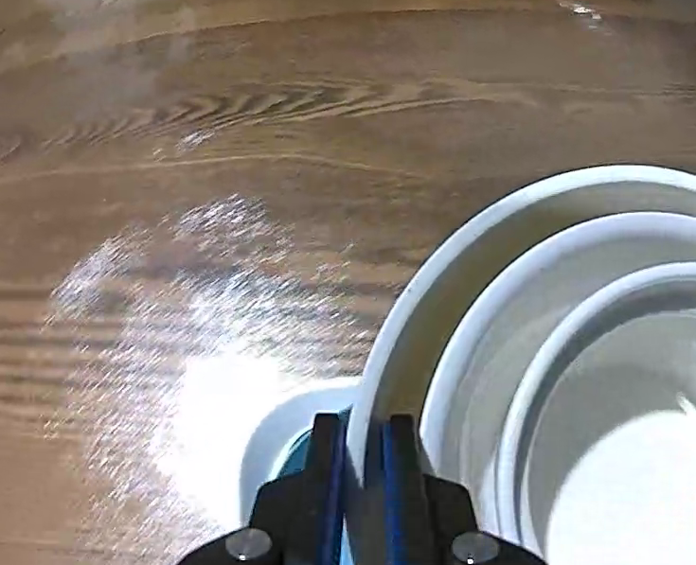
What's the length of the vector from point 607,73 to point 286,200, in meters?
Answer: Going straight from point 607,73 to point 286,200 covers 0.226m.
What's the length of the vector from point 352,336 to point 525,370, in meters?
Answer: Going straight from point 352,336 to point 525,370 covers 0.146m.
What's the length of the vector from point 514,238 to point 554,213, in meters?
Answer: Going straight from point 514,238 to point 554,213 covers 0.012m.
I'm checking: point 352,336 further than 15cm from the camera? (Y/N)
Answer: Y
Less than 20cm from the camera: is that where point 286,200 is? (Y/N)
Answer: N
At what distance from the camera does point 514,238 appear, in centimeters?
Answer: Measured from the camera, point 514,238 is 12.9cm away.
